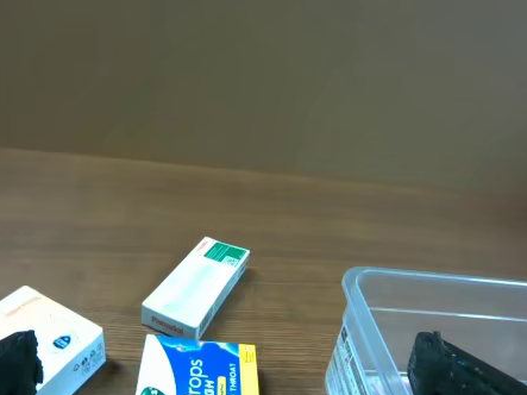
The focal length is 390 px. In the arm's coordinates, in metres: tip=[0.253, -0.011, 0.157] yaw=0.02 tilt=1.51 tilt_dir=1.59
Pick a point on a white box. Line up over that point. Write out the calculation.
White box: at (180, 308)
Going straight down, the gripper lands: below the picture
Gap right in the picture ≈ -0.018 m
Gap up in the picture ≈ 0.162 m
Picture right, in the arm's axes = (cos(yaw), sin(yaw)) = (cos(0.02), sin(0.02)) = (1.000, 0.020)
Picture up, in the arm's axes = (-sin(yaw), cos(yaw)) = (-0.020, 1.000)
Move = gap right × picture right + gap up × picture up = -0.018 × (1.000, 0.020) + 0.162 × (-0.020, 1.000) = (-0.021, 0.162) m
Goal = tip + move = (0.253, -0.011) + (-0.021, 0.162) = (0.232, 0.151) m
Length of the move = √((-0.021)² + 0.162²) = 0.163 m
Lined up before moving (within 0.02 m)? 0.163 ≥ 0.02, so no
